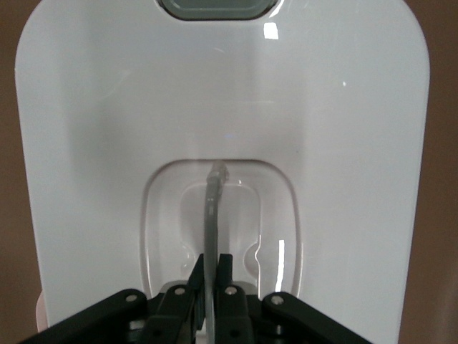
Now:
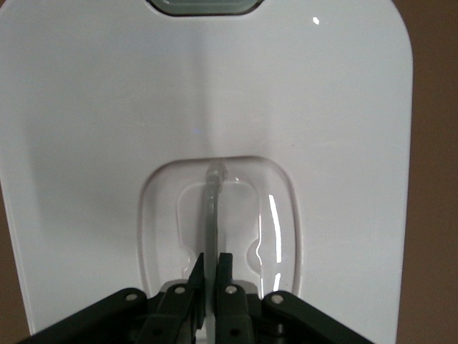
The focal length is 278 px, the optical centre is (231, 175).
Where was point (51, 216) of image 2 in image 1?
out of view
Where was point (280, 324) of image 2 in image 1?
on the gripper
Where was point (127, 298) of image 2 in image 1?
on the gripper
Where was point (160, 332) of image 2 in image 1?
on the gripper
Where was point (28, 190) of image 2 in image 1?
out of view
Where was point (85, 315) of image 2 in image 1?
on the gripper
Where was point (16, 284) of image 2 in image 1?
out of view
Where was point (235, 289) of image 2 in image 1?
on the gripper
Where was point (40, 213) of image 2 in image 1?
out of view
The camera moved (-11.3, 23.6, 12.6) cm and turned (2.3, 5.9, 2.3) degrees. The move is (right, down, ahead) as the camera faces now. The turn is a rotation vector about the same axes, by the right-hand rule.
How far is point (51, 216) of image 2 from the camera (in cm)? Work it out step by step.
In image 1: out of view, so can't triangulate
Depth by eye: about 15.4 cm
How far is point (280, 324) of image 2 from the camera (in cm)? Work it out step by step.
In image 1: it moves with the camera, so can't triangulate
Depth by eye: about 10.3 cm
